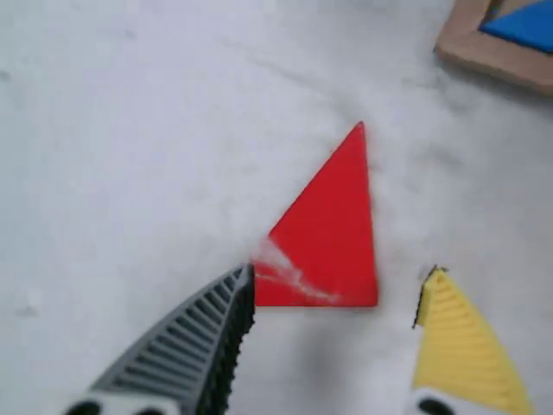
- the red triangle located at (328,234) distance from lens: 0.149 m.
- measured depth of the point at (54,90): 0.183 m.
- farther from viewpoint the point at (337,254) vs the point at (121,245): The point at (121,245).
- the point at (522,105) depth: 0.129 m.
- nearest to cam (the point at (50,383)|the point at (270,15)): The point at (270,15).
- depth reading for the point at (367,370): 0.158 m.
